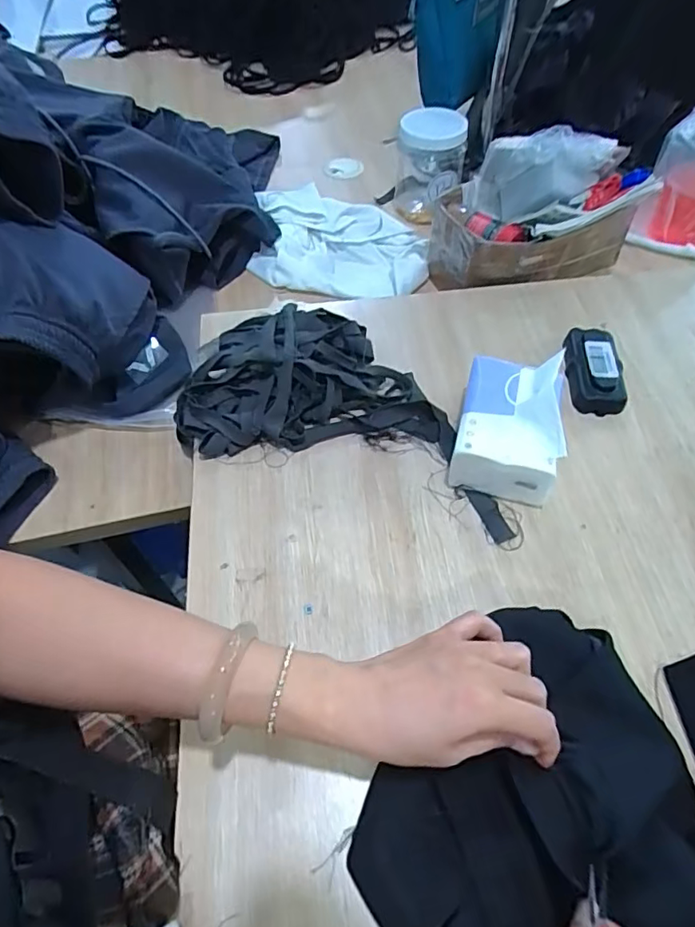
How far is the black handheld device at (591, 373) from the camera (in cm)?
55.9
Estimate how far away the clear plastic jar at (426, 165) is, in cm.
77.5
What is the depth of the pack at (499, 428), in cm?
48.7
